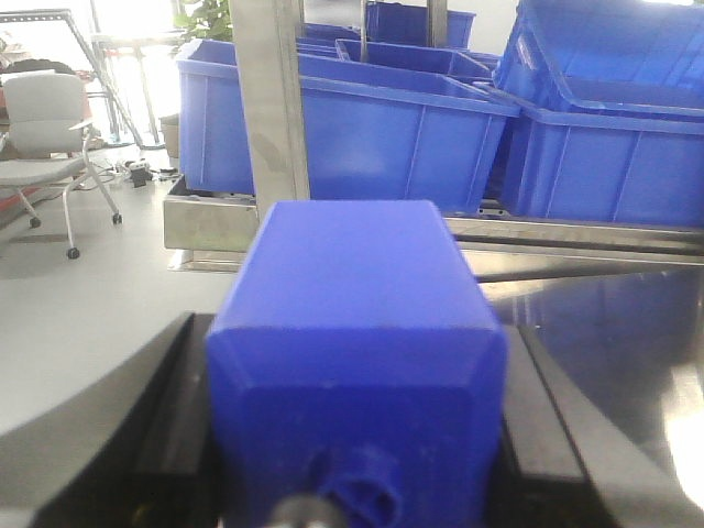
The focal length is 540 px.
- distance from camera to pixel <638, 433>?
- Its depth is about 0.455 m.
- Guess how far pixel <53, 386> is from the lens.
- Maybe 1.596 m.
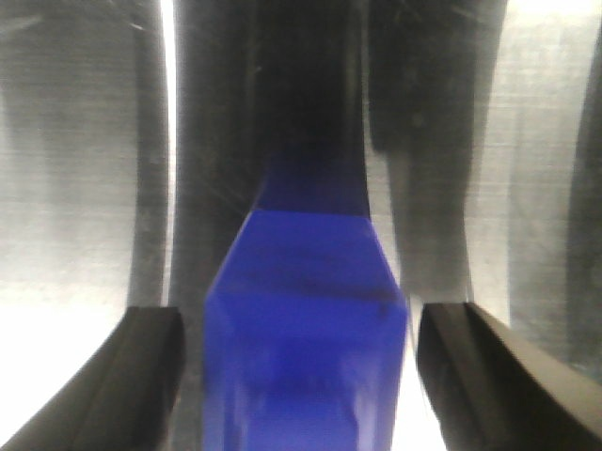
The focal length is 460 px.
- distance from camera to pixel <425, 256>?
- Its depth is about 0.173 m.
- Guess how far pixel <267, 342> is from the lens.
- Maybe 0.097 m.
